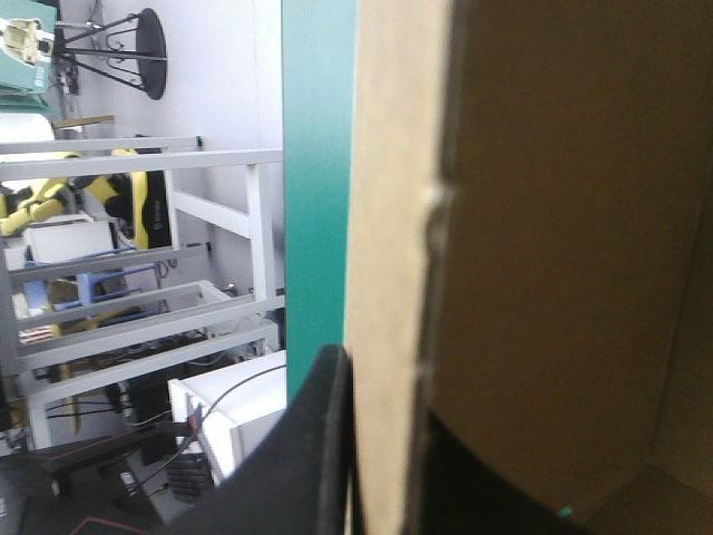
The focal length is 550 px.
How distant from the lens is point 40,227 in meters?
3.229

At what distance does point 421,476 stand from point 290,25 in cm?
46.3

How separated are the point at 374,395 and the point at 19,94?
12.795 feet

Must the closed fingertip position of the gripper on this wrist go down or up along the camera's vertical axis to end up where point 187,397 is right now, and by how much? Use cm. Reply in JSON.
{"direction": "down", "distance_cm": 43.9}

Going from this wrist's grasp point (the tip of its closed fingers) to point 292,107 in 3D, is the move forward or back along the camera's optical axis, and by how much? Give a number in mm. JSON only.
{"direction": "forward", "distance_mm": 372}

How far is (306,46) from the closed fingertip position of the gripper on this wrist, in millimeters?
392

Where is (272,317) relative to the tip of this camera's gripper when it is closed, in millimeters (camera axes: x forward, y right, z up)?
(2060, -317, -274)

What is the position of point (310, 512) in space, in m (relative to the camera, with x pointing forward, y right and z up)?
(0.061, -0.005, -0.030)

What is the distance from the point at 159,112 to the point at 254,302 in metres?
1.434

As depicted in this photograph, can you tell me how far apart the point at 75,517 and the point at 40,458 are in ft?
1.079

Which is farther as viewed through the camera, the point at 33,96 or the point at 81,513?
the point at 33,96

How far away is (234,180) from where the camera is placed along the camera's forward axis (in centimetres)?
238.1

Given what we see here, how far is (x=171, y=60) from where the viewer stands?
271.0 cm

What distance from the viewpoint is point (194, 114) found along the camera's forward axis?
257.8cm

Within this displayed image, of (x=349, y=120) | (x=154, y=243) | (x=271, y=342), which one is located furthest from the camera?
(x=154, y=243)

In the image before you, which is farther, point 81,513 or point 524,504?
point 81,513

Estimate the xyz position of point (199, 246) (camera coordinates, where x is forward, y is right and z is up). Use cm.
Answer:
(275.3, -75.9, -3.5)

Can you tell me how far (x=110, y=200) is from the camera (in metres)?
3.065

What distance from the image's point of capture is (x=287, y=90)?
1.623 feet

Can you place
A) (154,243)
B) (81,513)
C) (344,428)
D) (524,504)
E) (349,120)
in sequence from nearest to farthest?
(524,504) < (344,428) < (349,120) < (81,513) < (154,243)

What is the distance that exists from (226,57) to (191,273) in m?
1.266

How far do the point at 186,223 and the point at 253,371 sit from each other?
1394mm

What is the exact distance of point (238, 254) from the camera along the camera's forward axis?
246.5 cm

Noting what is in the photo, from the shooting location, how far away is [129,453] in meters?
1.739

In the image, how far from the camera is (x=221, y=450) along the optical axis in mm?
1501

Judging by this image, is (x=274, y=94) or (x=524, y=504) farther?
(x=274, y=94)

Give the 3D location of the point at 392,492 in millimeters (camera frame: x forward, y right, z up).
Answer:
(67, 5, -30)
